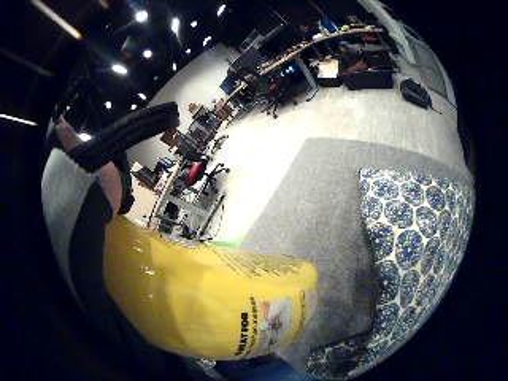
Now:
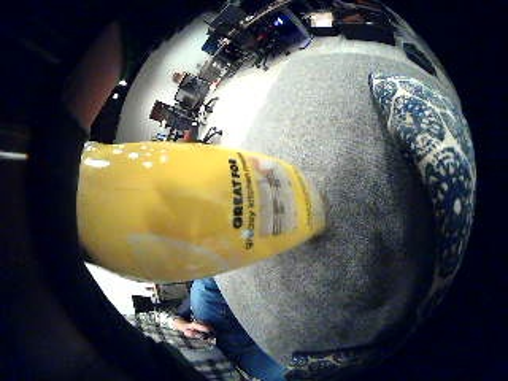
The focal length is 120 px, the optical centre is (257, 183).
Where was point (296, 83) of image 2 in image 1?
[311, 163]
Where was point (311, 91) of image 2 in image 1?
[321, 173]
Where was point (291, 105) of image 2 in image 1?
[307, 181]
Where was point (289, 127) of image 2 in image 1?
[306, 197]
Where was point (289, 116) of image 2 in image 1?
[306, 189]
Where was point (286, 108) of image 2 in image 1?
[304, 183]
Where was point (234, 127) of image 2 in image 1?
[241, 168]
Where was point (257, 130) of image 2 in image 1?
[284, 194]
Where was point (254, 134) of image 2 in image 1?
[281, 196]
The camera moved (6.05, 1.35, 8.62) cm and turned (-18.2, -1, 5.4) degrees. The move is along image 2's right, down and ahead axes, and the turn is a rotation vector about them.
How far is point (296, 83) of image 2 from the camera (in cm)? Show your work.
Same point in image 1: (311, 163)
Lens distortion: too large to triangulate
Estimated depth ≈ 13.4 cm
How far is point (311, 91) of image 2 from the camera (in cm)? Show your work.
Same point in image 1: (321, 173)
Lens distortion: too large to triangulate
Estimated depth ≈ 11.6 cm
